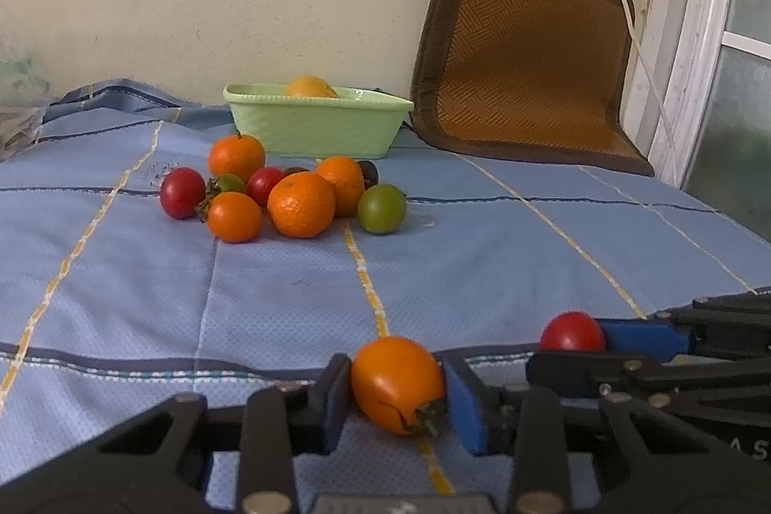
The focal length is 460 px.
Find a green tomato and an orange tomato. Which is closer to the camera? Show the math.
Green tomato: pixel (383, 204), depth ≈ 26.2 cm
Orange tomato: pixel (396, 380), depth ≈ 13.4 cm
Comparison: 13.4 < 26.2
Closer to the camera: orange tomato
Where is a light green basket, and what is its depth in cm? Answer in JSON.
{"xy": [355, 125], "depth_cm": 38.4}
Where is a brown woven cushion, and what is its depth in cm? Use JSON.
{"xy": [523, 49], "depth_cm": 56.9}
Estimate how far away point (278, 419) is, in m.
0.085
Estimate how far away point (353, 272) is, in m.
0.230
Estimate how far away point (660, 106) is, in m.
0.655
